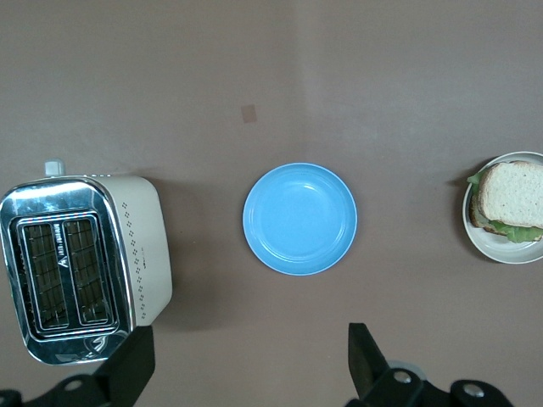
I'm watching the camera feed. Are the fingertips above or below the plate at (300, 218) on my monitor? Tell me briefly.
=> The fingertips appear below the plate at (300, 218) in the photo.
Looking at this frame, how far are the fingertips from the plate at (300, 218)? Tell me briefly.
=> The gap is 0.430 meters.
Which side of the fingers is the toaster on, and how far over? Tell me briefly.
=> Best guess: 0.244 meters to the left.
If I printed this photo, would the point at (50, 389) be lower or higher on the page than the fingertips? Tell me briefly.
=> The point at (50, 389) is lower in the photo.
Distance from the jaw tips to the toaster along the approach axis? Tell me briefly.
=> 0.276 meters from the fingertips.
